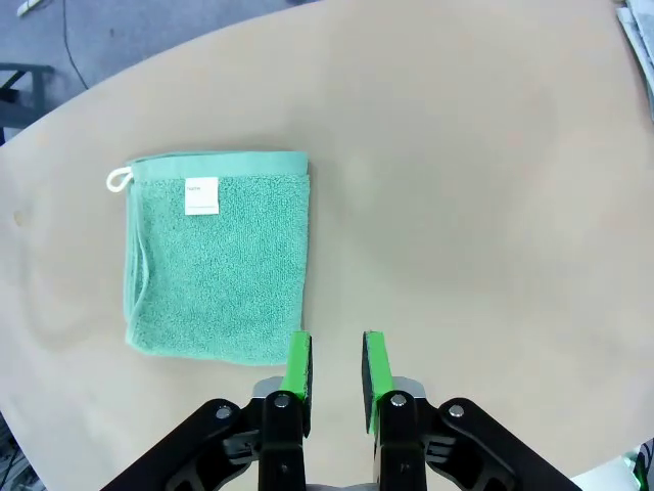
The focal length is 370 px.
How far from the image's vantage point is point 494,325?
0.33m

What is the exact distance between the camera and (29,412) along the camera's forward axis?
0.42 m

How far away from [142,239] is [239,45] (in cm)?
20.3

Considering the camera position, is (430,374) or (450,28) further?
(430,374)

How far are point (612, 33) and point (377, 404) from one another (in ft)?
1.40

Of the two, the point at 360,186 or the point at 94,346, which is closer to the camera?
the point at 360,186

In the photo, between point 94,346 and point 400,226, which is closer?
point 400,226

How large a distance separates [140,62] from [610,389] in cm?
63.2

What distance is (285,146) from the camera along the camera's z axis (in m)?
0.31

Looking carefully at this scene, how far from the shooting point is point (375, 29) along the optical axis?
0.925ft

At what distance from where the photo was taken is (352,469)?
0.37m

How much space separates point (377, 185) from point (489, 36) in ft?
0.58

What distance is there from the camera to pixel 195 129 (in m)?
0.31

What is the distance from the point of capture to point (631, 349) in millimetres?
316

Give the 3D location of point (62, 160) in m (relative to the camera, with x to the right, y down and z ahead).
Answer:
(-0.296, -0.105, 0.327)

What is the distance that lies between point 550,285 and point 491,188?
0.11 m

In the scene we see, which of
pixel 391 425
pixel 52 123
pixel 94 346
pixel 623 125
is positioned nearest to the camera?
pixel 391 425

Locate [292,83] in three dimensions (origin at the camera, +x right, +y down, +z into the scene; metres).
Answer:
(-0.031, -0.148, 0.297)

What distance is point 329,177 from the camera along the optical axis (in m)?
0.31

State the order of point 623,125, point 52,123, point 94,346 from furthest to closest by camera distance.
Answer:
point 94,346, point 52,123, point 623,125

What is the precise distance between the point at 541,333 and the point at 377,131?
0.825 ft

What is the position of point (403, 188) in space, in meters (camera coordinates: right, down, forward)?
(0.063, -0.056, 0.308)

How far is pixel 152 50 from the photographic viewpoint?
44.78 inches
